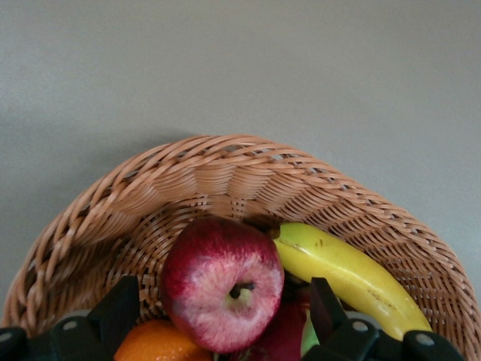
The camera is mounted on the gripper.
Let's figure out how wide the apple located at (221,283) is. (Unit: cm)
It's about 6.9 cm across.

